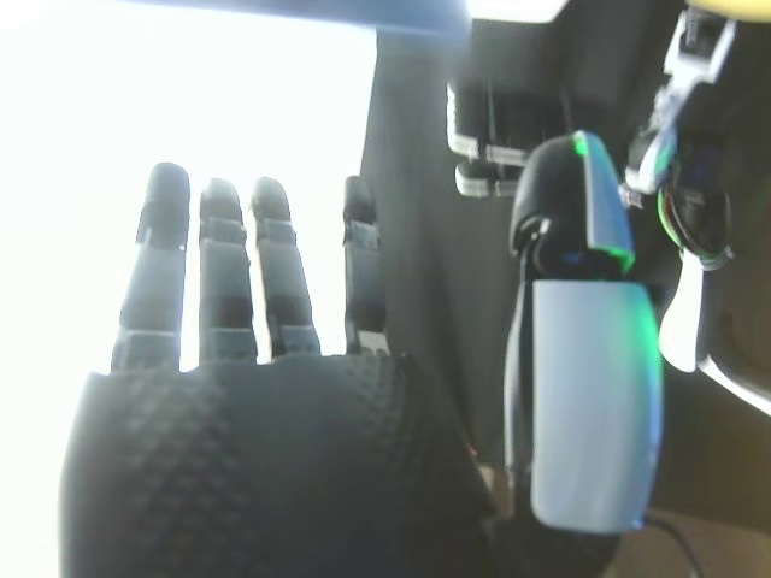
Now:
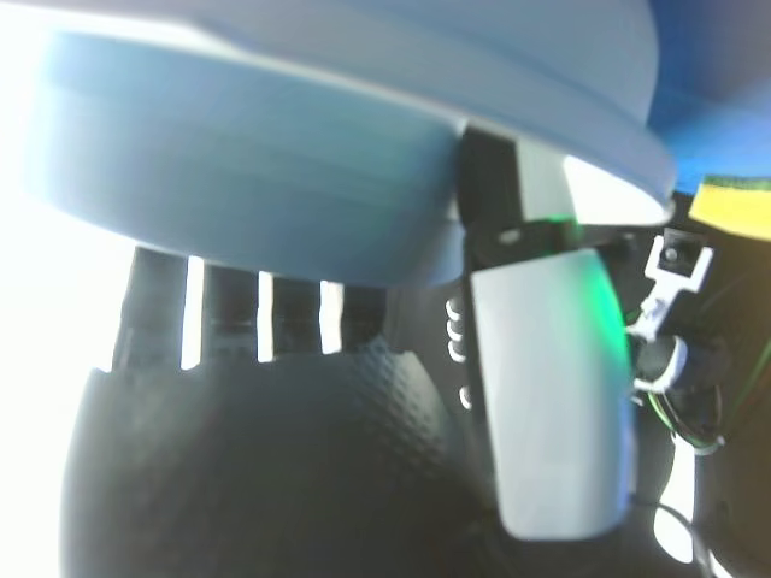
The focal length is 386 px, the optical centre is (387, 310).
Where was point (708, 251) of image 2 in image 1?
[729, 34]
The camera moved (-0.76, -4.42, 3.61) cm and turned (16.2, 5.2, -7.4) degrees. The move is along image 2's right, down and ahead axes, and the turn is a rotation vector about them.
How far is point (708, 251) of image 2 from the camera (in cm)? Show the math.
In image 1: (729, 34)
Lens distortion: too large to triangulate
Depth by eye ≈ 30.6 cm
